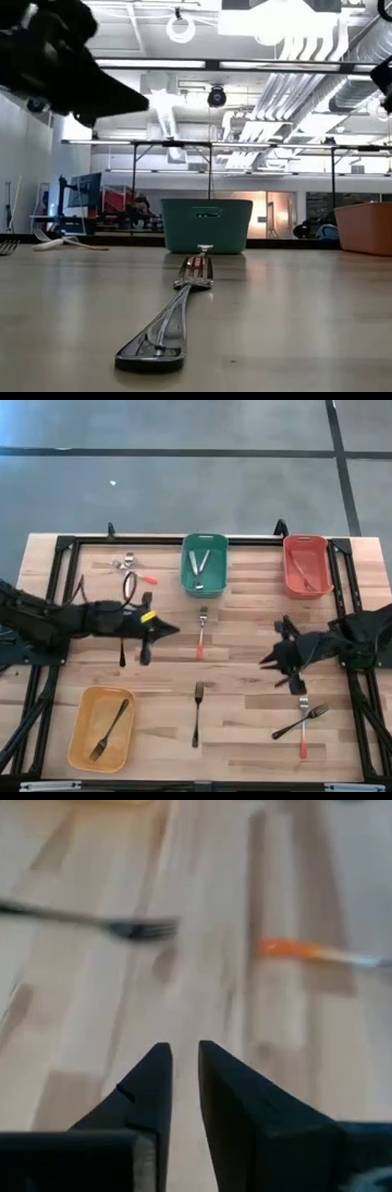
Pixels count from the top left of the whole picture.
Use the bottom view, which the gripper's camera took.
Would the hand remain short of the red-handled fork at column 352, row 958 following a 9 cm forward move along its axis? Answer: yes
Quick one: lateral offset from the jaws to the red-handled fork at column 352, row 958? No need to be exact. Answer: right 16 cm
